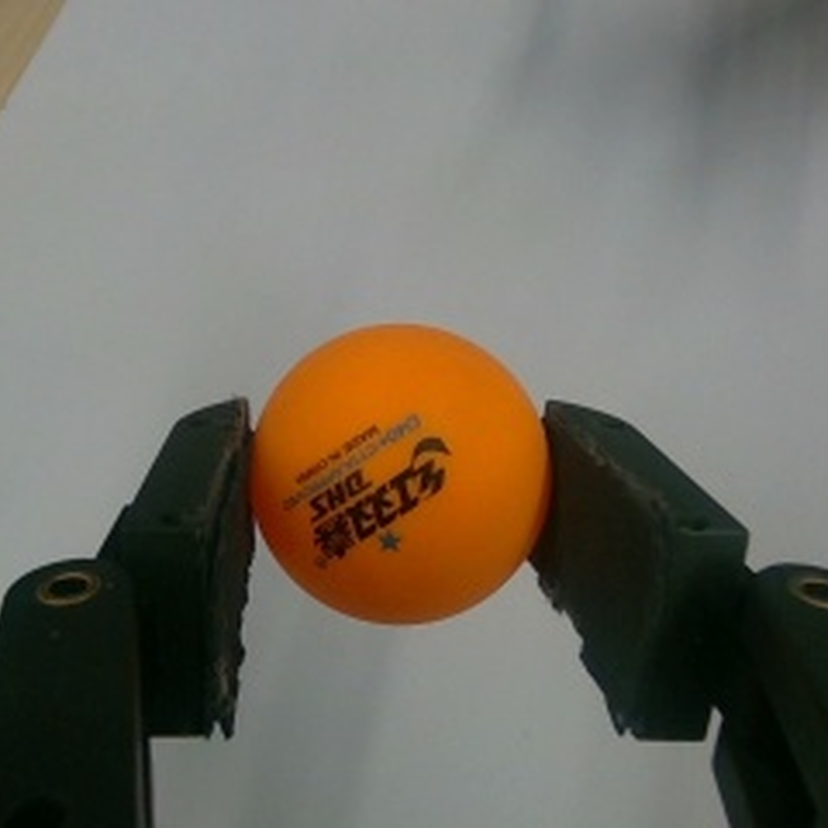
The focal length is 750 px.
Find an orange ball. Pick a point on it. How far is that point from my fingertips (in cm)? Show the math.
Where the fingertips would meet: pixel (395, 464), depth ≈ 11.4 cm
Orange ball: pixel (398, 457), depth ≈ 7.7 cm
Ahead = object depth - fingertip depth = 7.7 - 11.4 = -3.7 cm
Right of the fingertips ≈ -0.3 cm
Down from the fingertips ≈ -0.3 cm
Distance = sqrt(ahead^2 + right^2 + down^2) = sqrt((-3.7)^2 + (-0.3)^2 + (-0.3)^2) = 3.7 cm
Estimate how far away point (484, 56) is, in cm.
37.3
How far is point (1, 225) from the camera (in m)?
0.39
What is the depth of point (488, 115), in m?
0.36
